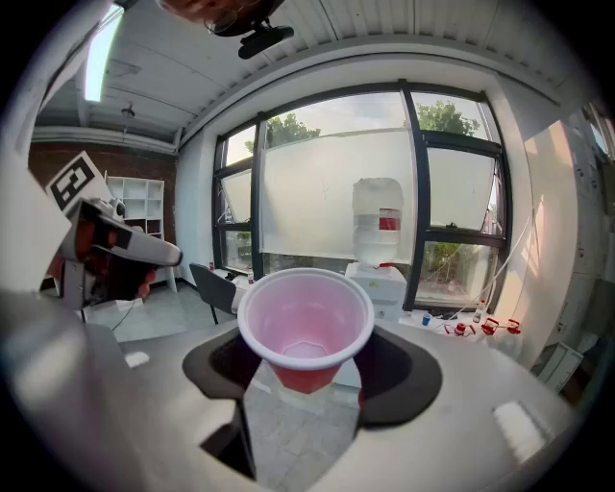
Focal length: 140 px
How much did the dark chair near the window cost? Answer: I can't tell what the chair cost from a photo.
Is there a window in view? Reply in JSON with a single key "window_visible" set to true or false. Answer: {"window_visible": true}
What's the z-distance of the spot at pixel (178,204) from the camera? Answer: 2.1 meters
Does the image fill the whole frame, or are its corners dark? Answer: The corners are dark, as in a view through a fisheye lens.
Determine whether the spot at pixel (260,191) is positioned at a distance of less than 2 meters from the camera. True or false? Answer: True
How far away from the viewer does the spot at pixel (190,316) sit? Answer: 1.4 meters
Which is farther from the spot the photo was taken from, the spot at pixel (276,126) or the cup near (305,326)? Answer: The spot at pixel (276,126)
